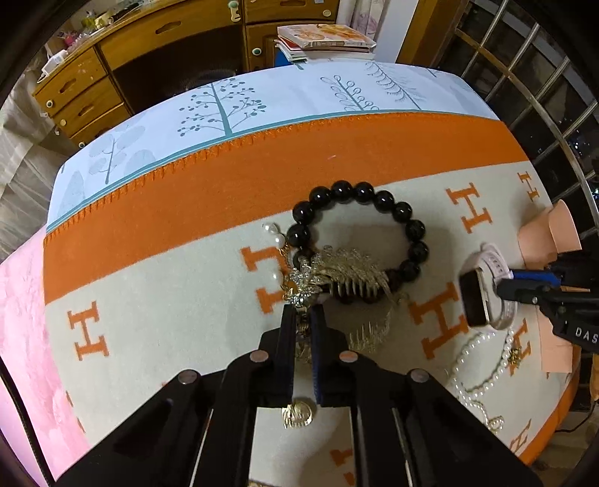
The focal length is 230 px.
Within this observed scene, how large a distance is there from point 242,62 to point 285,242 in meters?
0.954

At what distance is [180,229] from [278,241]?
70 millimetres

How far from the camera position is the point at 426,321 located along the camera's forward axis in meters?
0.135

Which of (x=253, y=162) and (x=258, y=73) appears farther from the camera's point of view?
(x=258, y=73)

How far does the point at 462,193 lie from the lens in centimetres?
16.6

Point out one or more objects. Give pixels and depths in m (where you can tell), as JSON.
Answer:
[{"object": "black bead bracelet", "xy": [358, 231]}, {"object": "gold hair comb", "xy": [346, 275], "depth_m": 0.124}]

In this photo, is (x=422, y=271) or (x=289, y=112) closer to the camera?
(x=422, y=271)

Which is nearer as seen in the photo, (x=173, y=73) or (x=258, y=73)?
(x=258, y=73)

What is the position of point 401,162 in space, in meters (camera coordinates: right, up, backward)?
(0.086, 0.076, -0.169)

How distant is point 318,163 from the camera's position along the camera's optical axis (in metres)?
0.162

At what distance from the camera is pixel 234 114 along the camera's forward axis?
17.6cm

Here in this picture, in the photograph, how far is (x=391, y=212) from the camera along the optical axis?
0.499 feet

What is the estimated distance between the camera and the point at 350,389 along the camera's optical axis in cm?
6.6

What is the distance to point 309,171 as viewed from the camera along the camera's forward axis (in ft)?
0.525

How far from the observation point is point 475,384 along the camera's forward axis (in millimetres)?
122

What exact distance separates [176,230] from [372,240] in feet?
0.440

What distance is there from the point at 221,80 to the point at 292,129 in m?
0.123

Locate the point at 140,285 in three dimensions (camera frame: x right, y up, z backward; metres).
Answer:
(-0.109, -0.022, -0.131)
